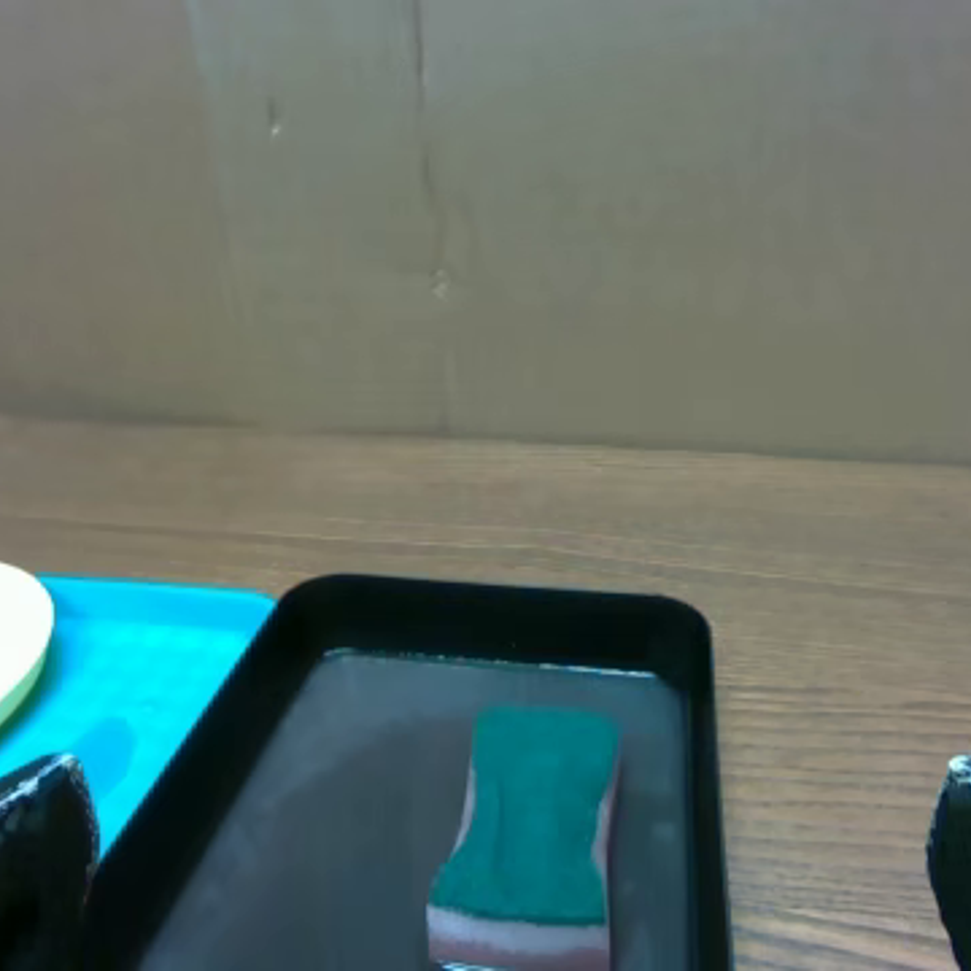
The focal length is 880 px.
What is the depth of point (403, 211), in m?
0.58
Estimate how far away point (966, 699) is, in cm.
37.5
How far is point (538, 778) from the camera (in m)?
0.30
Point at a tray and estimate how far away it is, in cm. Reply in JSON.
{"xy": [279, 853], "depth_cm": 30.9}
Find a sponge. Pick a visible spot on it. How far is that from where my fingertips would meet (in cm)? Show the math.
Where the fingertips would meet: pixel (505, 803), depth ~ 9.5 cm
Sponge: pixel (519, 907), depth ~ 25.7 cm
Ahead = object depth - fingertip depth = 25.7 - 9.5 = 16.2 cm
Right of the fingertips ~ 0.4 cm
Down from the fingertips ~ 9.1 cm
Total distance = sqrt(ahead**2 + right**2 + down**2) = sqrt(16.2**2 + 0.4**2 + 9.1**2) = 18.6 cm
